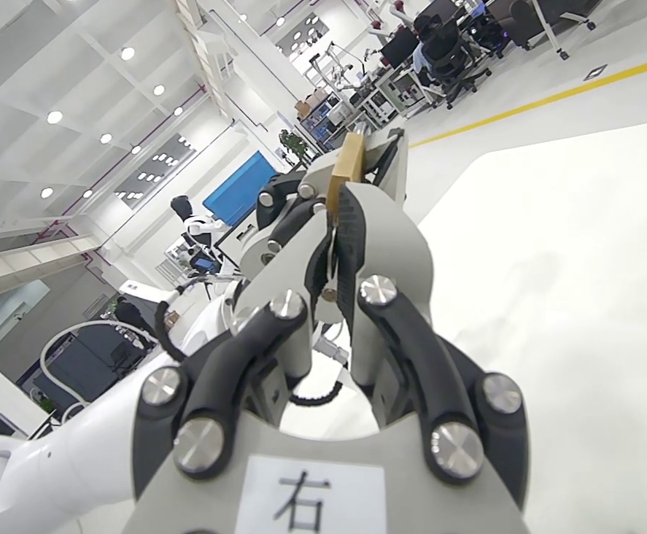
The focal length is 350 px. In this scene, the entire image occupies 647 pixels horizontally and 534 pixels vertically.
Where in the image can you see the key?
[328, 267]

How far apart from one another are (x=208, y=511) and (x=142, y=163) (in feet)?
20.65

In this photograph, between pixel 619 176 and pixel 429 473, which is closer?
pixel 429 473

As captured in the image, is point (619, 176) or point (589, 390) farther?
point (619, 176)

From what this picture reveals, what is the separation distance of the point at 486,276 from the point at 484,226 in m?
0.08

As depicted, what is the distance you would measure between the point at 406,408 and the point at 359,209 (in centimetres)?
5.4

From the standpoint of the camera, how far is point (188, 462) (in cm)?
6.0

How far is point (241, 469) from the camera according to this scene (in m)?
0.06

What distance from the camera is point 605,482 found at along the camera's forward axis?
195mm

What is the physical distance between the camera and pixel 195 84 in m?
5.20

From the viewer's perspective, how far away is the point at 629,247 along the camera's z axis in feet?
0.84

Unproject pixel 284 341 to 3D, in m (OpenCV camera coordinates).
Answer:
(-0.009, 0.016, 0.084)

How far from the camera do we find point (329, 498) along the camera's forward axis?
5.8 cm

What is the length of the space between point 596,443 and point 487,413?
7.77 inches

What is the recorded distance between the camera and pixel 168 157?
5.40m

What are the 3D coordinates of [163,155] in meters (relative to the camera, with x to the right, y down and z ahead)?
(-2.618, -1.852, 5.382)

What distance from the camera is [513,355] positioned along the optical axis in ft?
0.94

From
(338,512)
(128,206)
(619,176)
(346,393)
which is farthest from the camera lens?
(128,206)
